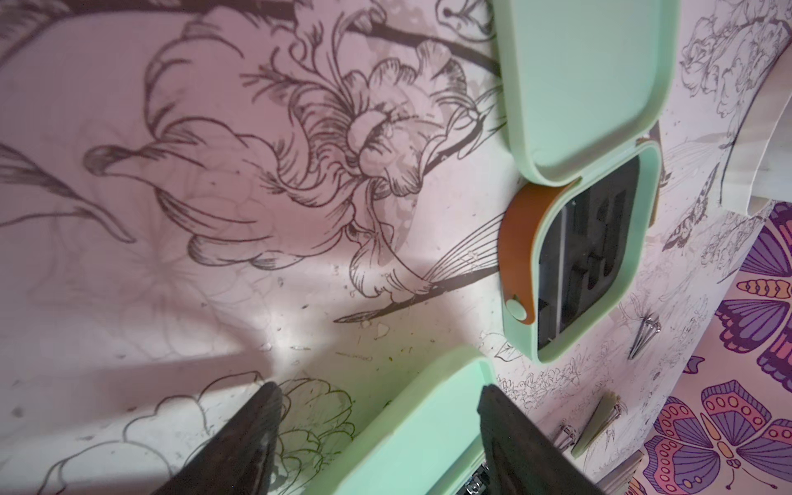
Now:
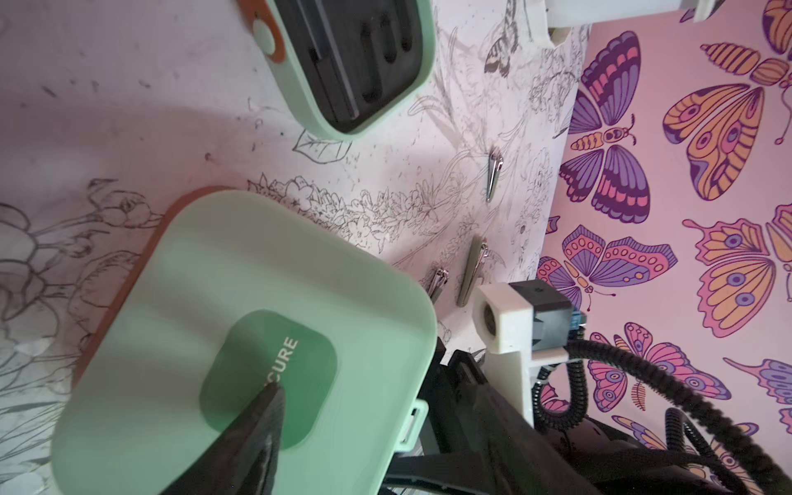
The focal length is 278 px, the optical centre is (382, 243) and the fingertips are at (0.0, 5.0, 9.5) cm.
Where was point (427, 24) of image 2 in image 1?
[633, 251]
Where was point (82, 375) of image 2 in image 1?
out of view
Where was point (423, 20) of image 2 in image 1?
[629, 250]
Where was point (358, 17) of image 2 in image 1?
[573, 257]
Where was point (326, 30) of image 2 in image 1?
[559, 283]
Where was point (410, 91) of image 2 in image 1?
[603, 308]
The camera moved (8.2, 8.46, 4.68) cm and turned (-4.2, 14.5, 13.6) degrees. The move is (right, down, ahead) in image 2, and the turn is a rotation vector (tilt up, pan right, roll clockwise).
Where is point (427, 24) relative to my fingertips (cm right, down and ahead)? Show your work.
Match in image 1: (633, 251)
Lens distortion: small, but non-square pixels can throw off triangulation
Depth by eye ≈ 16.8 cm
Right of the camera ≈ 2.8 cm
Down from the camera ≈ -12.4 cm
Offset = (right, down, depth) − fingertips = (2.8, -12.4, 16.8) − (0.0, 5.0, 9.5) = (2.8, -17.4, 7.3) cm
Would closing now pinch that exact spot? no
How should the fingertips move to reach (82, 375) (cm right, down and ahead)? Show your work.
Match in image 1: out of view, so can't triangulate
Depth by eye ≈ 9.7 cm
Right of the camera ≈ -10.6 cm
Down from the camera ≈ 4.4 cm
Offset = (right, down, depth) − fingertips = (-10.6, 4.4, 9.7) − (0.0, 5.0, 9.5) = (-10.6, -0.6, 0.2) cm
Would closing now pinch that exact spot? no
